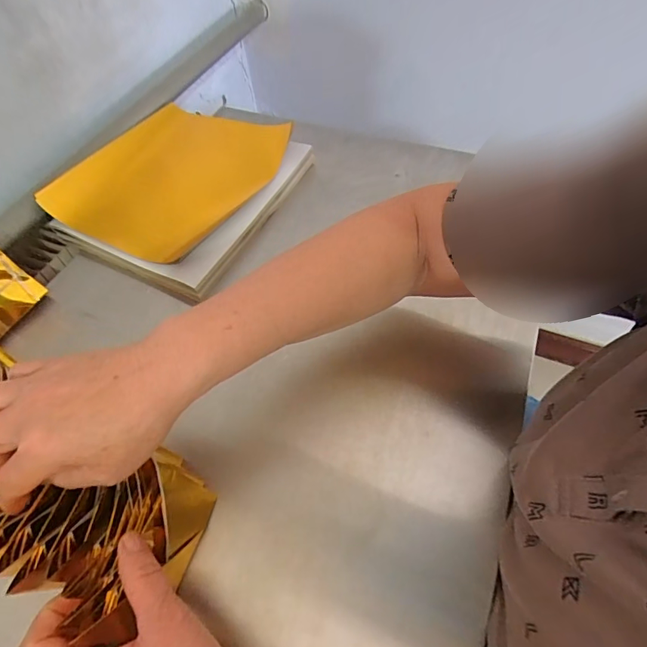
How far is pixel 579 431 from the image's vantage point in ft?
0.836

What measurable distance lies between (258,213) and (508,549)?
1.263 ft

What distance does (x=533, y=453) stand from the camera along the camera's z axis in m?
0.274

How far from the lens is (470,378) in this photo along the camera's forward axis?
490 mm

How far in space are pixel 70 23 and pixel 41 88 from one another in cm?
8.5

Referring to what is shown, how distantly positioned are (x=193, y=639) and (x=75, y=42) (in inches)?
24.66

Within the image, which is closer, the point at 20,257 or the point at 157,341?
the point at 157,341

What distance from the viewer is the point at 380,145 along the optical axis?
1.805ft

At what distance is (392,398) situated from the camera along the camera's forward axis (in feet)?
1.604

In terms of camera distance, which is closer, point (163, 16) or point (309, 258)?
point (309, 258)

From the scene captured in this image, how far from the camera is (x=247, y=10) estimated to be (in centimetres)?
73.4

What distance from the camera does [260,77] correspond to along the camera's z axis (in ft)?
2.736

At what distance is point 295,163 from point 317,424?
0.311m

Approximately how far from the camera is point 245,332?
0.899ft

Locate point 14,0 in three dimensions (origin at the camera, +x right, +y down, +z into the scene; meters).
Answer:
(-0.325, -0.340, 0.427)

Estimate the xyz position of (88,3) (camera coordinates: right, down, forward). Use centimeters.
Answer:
(-28.5, -38.8, 49.5)

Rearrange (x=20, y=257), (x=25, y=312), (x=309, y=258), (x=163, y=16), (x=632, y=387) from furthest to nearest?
(x=163, y=16) > (x=20, y=257) > (x=25, y=312) > (x=309, y=258) > (x=632, y=387)

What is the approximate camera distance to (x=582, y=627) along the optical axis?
219 mm

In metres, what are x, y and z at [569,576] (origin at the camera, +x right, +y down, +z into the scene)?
(0.129, 0.132, 0.238)

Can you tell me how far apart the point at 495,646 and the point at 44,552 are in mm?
290

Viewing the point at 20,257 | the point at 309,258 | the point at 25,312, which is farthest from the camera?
the point at 20,257

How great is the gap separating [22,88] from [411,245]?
49.2cm

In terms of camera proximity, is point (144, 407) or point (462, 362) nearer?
point (144, 407)
